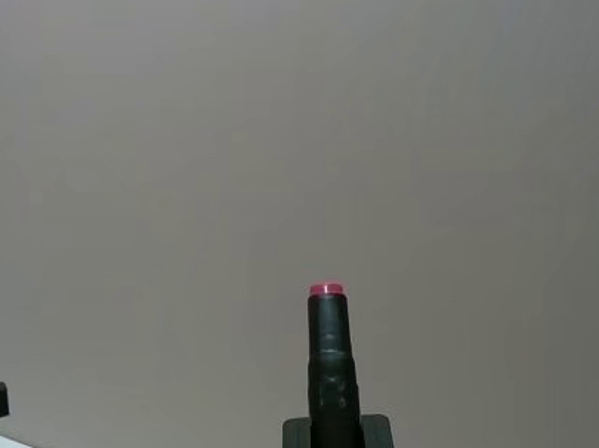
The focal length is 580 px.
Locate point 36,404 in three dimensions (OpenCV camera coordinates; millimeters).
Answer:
(-259, 178, 569)

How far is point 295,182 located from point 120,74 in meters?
0.172

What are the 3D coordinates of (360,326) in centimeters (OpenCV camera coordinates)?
(4.4, 7.4, 41.7)

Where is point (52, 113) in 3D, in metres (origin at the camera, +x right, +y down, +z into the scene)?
(-0.209, -0.094, 0.509)

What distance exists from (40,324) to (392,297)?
34.6 cm

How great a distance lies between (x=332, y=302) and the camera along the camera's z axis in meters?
0.164

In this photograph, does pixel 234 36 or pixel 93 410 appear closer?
pixel 234 36

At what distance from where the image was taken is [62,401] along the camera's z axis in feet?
1.819

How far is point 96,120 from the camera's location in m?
0.491

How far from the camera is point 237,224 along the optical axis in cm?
44.9

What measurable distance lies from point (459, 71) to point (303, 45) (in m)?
0.108

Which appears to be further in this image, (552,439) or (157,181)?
(157,181)

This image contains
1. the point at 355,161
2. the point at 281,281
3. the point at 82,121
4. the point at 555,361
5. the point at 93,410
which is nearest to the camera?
the point at 555,361

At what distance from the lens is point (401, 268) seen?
398mm

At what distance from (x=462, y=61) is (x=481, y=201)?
3.48 inches

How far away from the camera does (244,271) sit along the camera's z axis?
17.80 inches

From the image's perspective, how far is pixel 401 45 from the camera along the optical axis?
1.247 feet

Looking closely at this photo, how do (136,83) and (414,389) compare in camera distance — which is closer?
(414,389)

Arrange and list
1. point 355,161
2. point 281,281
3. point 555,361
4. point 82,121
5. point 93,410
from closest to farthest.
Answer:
point 555,361 → point 355,161 → point 281,281 → point 82,121 → point 93,410

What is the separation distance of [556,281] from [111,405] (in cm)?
39.8

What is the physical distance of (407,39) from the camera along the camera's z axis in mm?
378

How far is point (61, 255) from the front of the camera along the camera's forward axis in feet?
1.734

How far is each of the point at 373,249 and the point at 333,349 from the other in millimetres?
256
